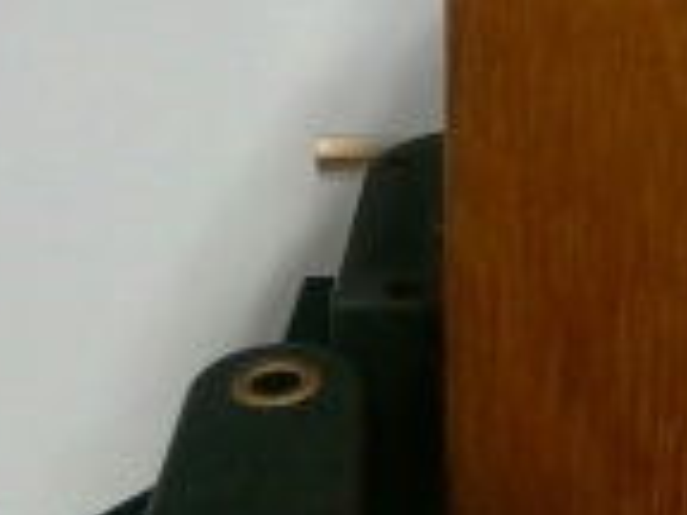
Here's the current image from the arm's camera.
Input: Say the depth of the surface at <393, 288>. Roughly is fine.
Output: 3 inches
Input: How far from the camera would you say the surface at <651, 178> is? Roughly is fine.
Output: 3 inches
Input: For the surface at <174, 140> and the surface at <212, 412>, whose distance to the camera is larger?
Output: the surface at <174, 140>
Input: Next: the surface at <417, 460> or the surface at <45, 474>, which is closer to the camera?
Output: the surface at <417, 460>
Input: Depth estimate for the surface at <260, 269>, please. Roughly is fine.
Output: 11 inches
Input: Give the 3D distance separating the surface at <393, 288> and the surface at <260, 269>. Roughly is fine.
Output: 7 inches
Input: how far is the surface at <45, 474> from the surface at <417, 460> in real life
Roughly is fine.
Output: 7 inches
